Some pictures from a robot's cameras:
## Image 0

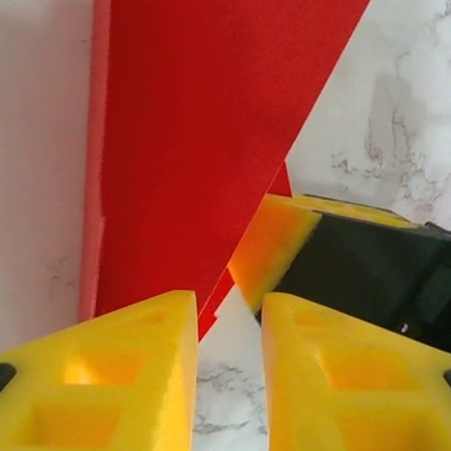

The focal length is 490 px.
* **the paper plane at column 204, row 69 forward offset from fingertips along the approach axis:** 4.5 centimetres
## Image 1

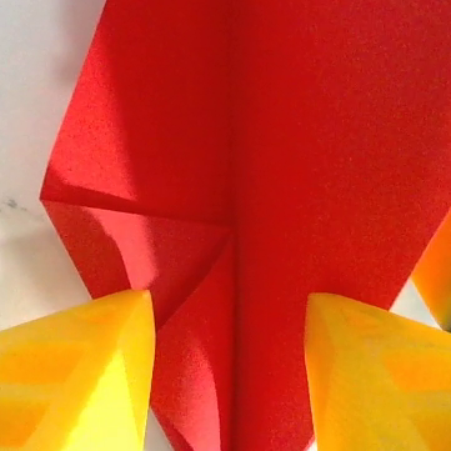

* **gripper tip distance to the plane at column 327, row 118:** 4.3 centimetres
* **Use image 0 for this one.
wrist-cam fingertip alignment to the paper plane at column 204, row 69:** 0.7 centimetres left; 3.5 centimetres up
